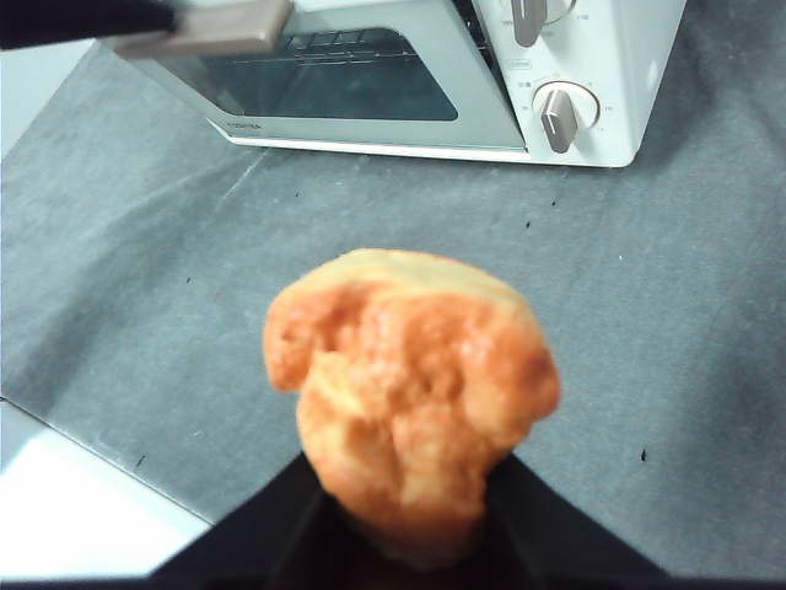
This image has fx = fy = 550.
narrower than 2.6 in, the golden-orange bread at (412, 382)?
yes

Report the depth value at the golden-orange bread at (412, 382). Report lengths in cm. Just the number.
8.0

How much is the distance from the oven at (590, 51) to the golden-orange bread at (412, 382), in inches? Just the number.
9.6

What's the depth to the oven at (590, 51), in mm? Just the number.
267

